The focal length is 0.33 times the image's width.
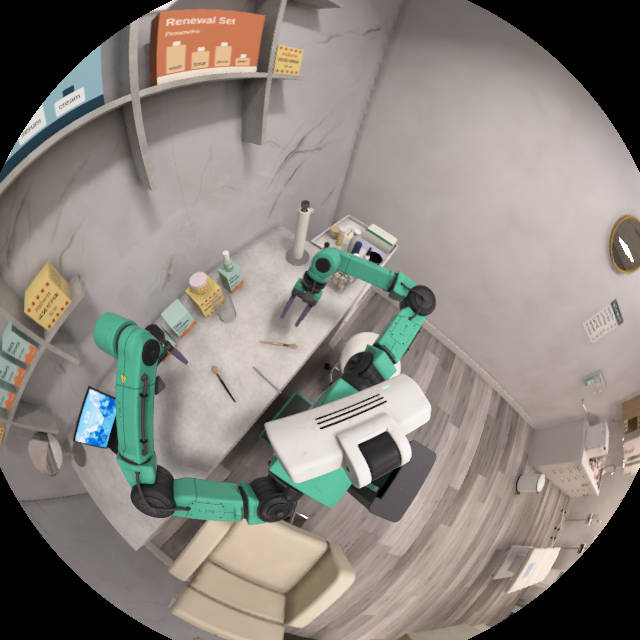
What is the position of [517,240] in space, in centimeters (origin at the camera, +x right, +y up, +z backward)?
(132.3, 53.2, -91.0)

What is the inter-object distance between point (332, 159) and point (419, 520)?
9.655 ft

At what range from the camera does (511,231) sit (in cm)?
90.8

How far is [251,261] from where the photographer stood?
3.415 ft

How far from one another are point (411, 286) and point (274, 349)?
22.67 inches

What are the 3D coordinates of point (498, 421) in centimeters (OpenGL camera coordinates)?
(210.5, -119.7, -167.0)

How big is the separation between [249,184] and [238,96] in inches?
16.73

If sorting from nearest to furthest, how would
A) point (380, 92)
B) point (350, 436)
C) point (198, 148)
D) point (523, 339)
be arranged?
point (350, 436) → point (198, 148) → point (380, 92) → point (523, 339)

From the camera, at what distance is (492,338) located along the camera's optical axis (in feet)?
5.04

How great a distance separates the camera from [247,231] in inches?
39.89

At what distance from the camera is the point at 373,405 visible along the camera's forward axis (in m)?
0.25

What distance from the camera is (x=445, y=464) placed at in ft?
4.60

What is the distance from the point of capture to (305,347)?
2.888 feet

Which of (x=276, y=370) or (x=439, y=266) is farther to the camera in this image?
(x=439, y=266)

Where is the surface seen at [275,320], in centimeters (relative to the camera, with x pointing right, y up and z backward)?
(-19.4, -0.2, -91.2)

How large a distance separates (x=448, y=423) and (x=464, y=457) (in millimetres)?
455

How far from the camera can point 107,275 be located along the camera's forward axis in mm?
452

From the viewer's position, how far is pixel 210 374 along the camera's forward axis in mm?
750

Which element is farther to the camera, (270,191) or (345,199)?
(345,199)

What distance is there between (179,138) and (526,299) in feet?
7.21

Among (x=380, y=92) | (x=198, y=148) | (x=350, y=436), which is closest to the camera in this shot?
(x=350, y=436)

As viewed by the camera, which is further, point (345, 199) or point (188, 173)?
point (345, 199)

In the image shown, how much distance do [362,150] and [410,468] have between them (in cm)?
175.1
